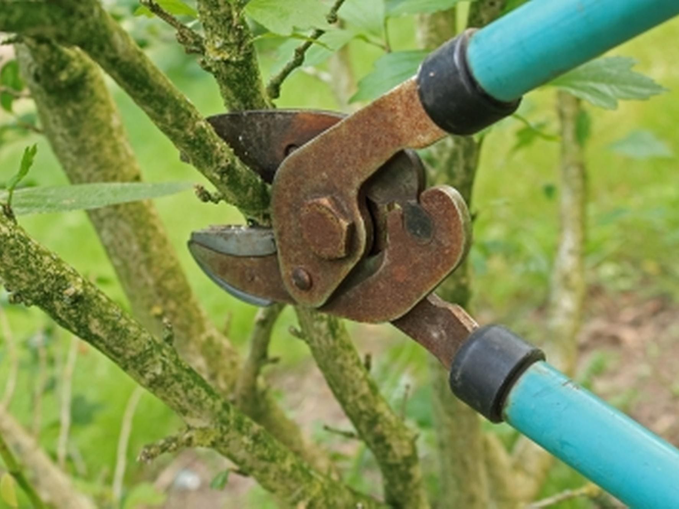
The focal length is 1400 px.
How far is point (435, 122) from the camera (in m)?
0.540
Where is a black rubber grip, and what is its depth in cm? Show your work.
Pixel: (457, 91)
Endpoints: (432, 53), (482, 129)
Span in the image = sqrt((482 - 432)**2 + (129 - 53)**2) = 91 px
Physical span ~ 3.4 cm
Distance from the camera = focal length * physical span / span in the image = 1400 * 3.4 / 91 = 52.3 cm
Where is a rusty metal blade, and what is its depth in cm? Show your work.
Pixel: (269, 135)
Endpoints: (224, 140), (344, 116)
Span in the image = sqrt((344 - 224)**2 + (140 - 116)**2) = 122 px
Physical span ~ 5.2 cm
Distance from the camera = focal length * physical span / span in the image = 1400 * 5.2 / 122 = 59.7 cm
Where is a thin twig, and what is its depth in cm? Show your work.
Pixel: (66, 402)
Endpoints: (62, 469), (72, 336)
Span in the image = sqrt((72 - 62)**2 + (469 - 336)**2) = 133 px
Physical span ~ 8.7 cm
Distance from the camera = focal length * physical span / span in the image = 1400 * 8.7 / 133 = 91.6 cm
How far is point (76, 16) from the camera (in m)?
0.466
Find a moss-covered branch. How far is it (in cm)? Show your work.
Pixel: (136, 222)
Endpoints: (28, 39), (319, 467)
Span in the image = sqrt((319 - 28)**2 + (467 - 39)**2) = 518 px
Physical span ~ 28.8 cm
Distance from the camera = focal length * physical span / span in the image = 1400 * 28.8 / 518 = 77.8 cm
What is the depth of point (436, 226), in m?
0.584
